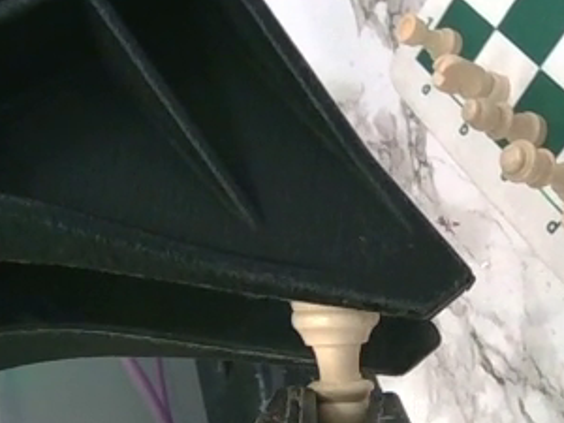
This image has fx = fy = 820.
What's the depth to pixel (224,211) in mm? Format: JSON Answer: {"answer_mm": 140}
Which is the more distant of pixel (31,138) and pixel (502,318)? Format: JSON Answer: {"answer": "pixel (502,318)"}
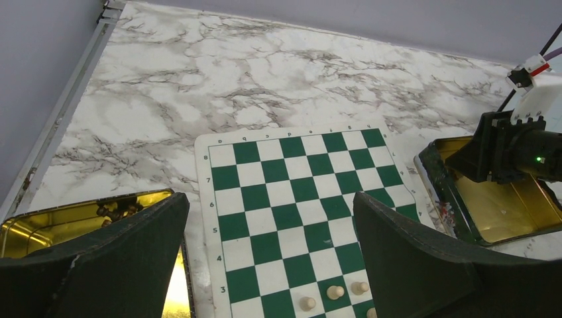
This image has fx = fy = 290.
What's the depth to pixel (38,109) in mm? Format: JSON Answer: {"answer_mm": 429}
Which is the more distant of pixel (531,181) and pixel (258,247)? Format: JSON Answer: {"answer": "pixel (531,181)"}
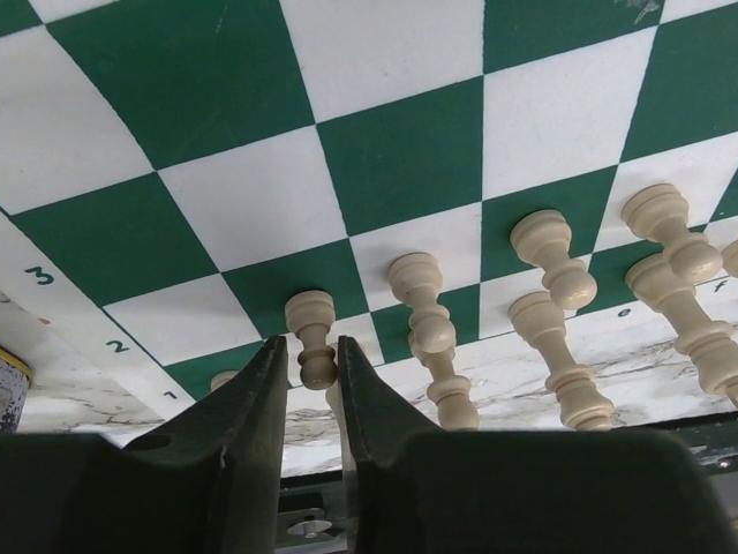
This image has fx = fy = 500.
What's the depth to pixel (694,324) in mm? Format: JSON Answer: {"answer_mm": 158}
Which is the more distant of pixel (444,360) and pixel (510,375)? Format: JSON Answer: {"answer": "pixel (510,375)"}
